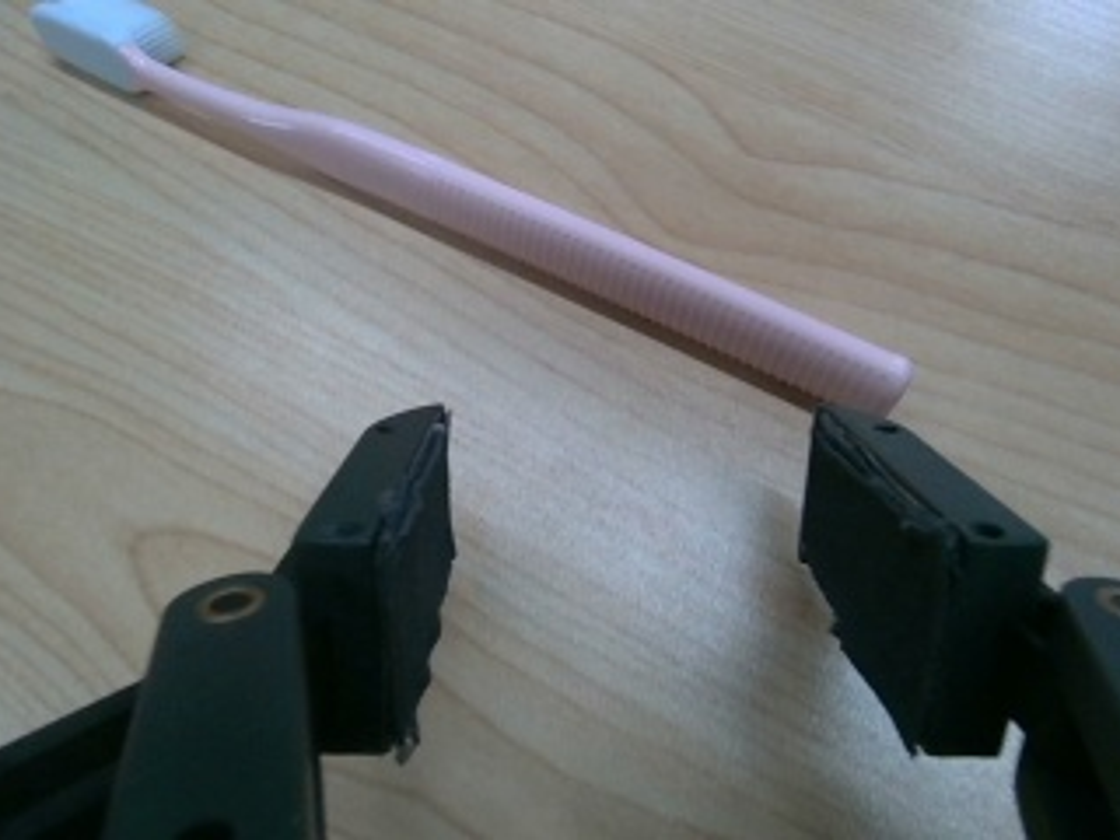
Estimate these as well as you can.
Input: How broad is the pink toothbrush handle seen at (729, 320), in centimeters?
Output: 1.0 cm
